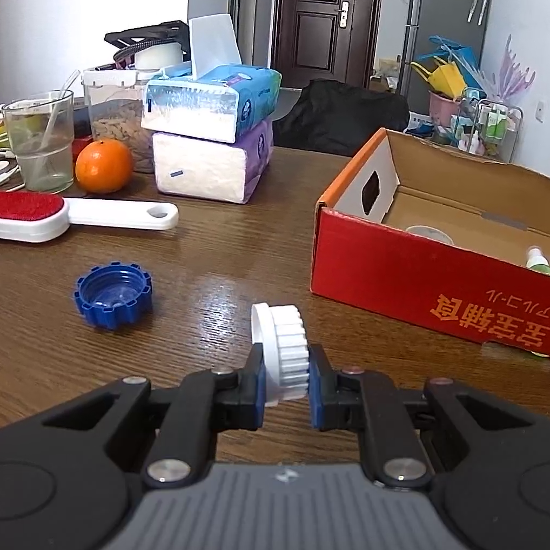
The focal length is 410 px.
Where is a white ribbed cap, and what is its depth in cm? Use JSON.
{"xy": [283, 353], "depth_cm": 13.0}
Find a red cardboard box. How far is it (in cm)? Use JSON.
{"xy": [480, 293], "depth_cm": 23.6}
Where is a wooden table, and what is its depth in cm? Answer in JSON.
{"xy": [21, 353], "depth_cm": 21.7}
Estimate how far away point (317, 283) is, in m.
0.287
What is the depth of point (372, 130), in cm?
158.8
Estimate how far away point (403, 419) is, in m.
0.076
